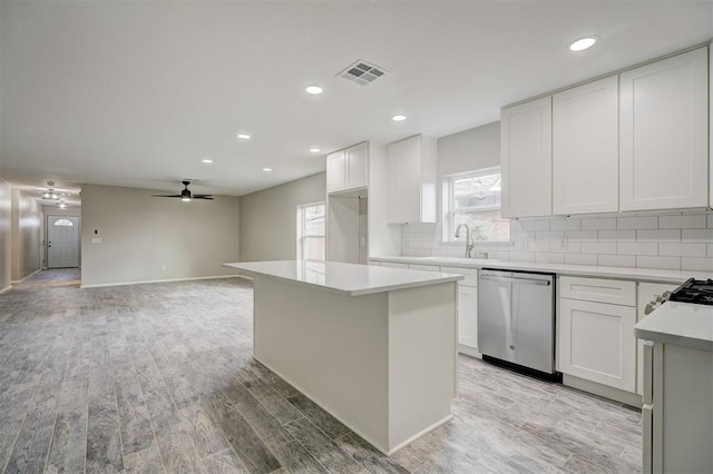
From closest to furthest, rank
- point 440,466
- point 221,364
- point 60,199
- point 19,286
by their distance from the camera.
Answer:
point 440,466
point 221,364
point 19,286
point 60,199

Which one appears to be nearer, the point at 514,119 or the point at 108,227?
the point at 514,119

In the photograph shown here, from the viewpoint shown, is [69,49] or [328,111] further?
[328,111]

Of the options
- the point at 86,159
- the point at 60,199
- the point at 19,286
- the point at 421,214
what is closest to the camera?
the point at 421,214

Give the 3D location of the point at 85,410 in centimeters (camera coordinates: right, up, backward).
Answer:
(-192, -123, -233)

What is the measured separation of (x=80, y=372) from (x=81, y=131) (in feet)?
9.38

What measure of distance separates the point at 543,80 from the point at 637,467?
8.90 feet

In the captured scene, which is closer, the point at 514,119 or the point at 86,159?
the point at 514,119

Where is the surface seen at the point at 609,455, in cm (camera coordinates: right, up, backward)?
(141, -122, -182)

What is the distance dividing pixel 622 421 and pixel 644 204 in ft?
5.09

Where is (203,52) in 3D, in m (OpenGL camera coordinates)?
(-1.09, 1.31, -2.34)

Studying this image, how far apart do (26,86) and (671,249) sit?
18.0ft

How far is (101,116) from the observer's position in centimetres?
350

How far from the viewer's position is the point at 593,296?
2506 mm

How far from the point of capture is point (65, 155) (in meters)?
5.12

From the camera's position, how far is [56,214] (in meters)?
12.7

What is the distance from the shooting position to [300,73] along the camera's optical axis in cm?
265

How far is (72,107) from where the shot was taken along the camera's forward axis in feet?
10.7

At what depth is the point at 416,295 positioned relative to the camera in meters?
1.99

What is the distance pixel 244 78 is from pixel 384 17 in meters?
1.34

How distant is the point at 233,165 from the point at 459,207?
4088 millimetres

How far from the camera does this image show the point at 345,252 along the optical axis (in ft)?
17.8

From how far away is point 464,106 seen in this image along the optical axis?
3295 mm
